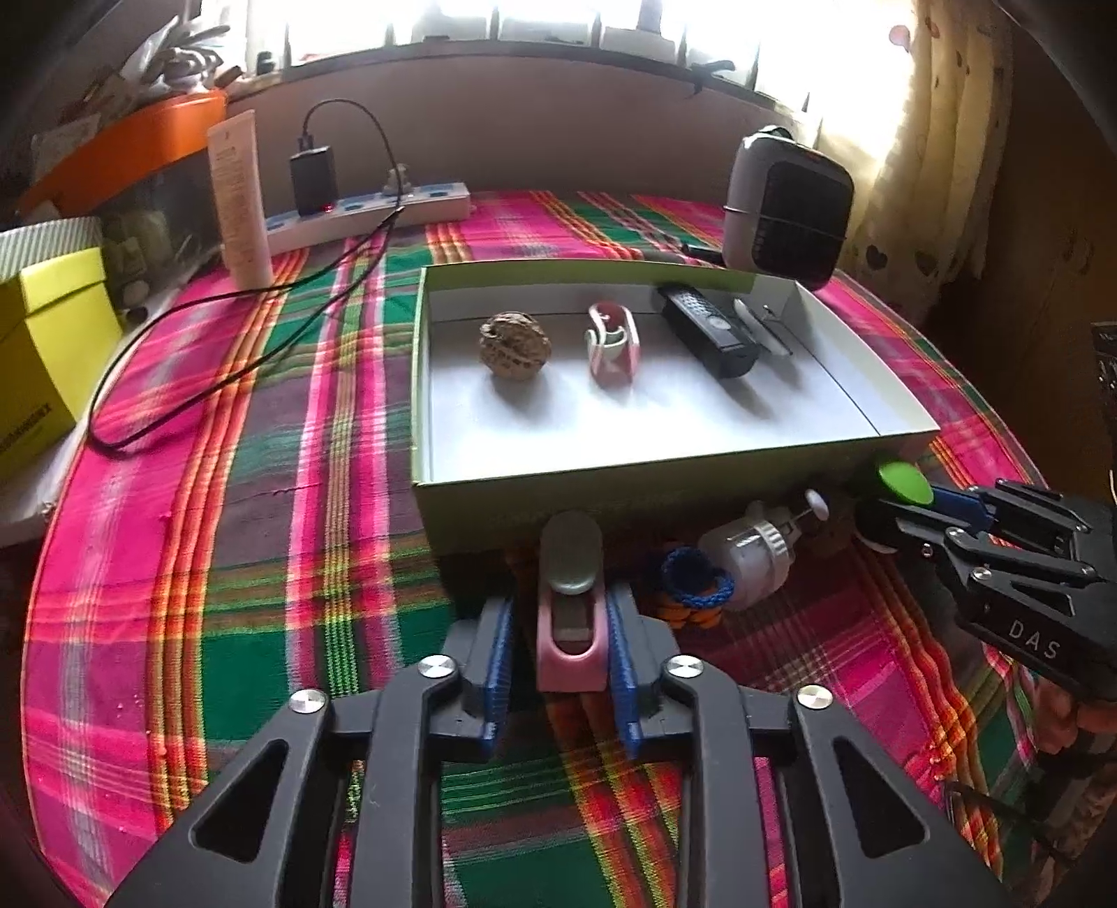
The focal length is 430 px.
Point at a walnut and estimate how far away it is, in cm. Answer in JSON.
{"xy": [514, 346], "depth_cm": 17.6}
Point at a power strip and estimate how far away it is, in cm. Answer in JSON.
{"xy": [364, 214], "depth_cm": 31.4}
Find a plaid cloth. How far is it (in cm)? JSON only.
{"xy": [245, 524], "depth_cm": 13.2}
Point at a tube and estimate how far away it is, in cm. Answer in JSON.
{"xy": [241, 200], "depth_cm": 19.5}
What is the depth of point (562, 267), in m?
0.212
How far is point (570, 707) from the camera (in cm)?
10.8
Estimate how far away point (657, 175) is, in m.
0.529
